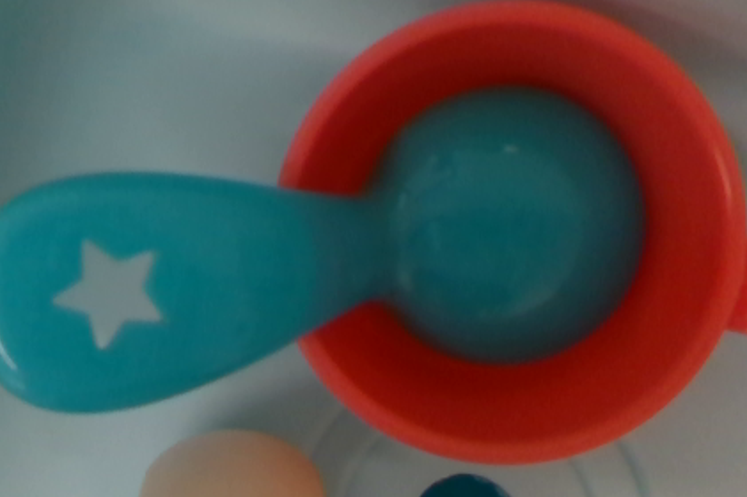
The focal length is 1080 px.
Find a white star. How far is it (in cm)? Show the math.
Location: (110, 295)
Edges: (66, 289), (155, 306)
Apparent span = sqrt((155 - 66)^2 + (306 - 289)^2) = 91 px
Actual span: about 1.0 cm
Depth = focal length * actual span / apparent span = 1080 * 1.0 / 91 = 11.9 cm
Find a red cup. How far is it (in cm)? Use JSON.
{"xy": [710, 281], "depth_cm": 13.7}
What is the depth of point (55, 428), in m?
0.185
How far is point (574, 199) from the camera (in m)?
0.153
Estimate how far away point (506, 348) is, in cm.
15.7
